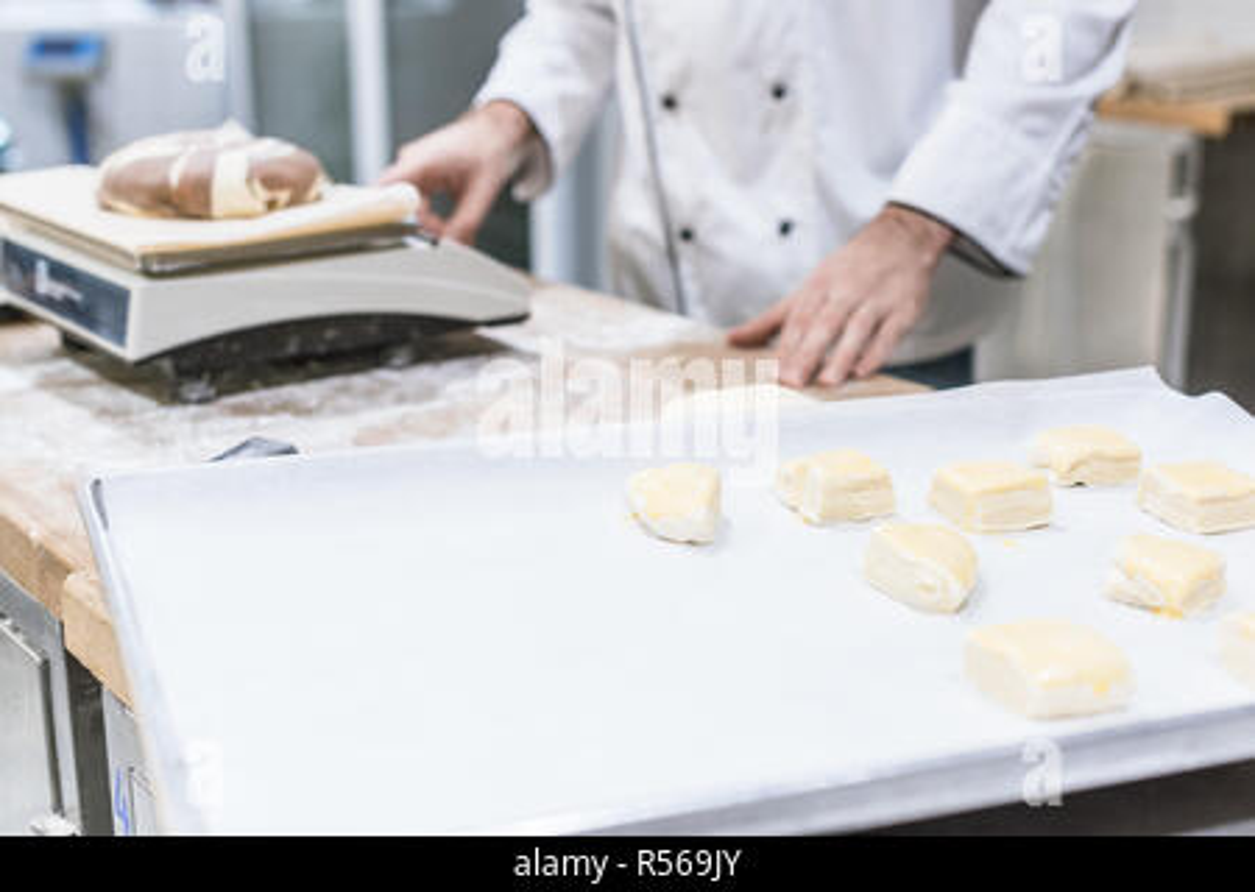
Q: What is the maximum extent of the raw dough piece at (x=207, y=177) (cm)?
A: It comes to about 16.6 centimetres.
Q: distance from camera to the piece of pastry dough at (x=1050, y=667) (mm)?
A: 1172 millimetres, roughly.
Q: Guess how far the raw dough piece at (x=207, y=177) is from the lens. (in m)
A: It's about 1.687 metres away.
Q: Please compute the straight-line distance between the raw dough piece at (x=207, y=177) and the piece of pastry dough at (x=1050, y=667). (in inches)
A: I get 31.4 inches.
